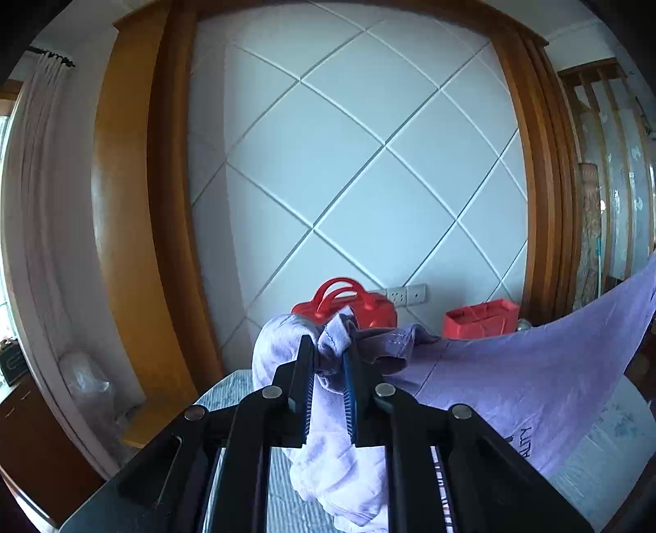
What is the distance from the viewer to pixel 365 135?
2.632 feet

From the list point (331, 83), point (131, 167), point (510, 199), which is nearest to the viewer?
point (131, 167)

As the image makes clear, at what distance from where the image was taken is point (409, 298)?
3.210 feet

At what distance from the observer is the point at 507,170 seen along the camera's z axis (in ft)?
2.850

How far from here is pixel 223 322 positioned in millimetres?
928

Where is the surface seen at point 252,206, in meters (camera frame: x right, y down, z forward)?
(-0.252, -0.254, 0.831)

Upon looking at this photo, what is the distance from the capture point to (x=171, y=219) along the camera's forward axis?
70.3 centimetres

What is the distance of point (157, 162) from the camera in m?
0.636

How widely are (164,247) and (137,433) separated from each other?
79.4cm

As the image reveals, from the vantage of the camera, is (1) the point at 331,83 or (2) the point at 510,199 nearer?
(1) the point at 331,83

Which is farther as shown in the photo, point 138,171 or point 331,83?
point 331,83

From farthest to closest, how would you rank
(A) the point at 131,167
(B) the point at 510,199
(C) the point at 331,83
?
(B) the point at 510,199
(C) the point at 331,83
(A) the point at 131,167

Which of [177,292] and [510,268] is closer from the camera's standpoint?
[177,292]

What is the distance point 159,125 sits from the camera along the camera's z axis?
0.598 m

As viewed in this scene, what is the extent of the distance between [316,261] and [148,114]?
2.743 ft

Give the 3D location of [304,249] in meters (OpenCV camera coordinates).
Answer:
(-0.072, -0.107, 0.894)

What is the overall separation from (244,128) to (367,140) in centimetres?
44.3

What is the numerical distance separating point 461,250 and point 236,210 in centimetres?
90.1

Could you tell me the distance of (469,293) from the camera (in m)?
1.012

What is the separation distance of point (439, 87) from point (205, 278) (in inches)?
48.64

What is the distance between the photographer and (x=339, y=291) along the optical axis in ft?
2.187

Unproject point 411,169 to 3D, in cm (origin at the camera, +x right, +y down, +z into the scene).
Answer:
(32.6, -41.4, 85.0)

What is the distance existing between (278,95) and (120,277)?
855mm
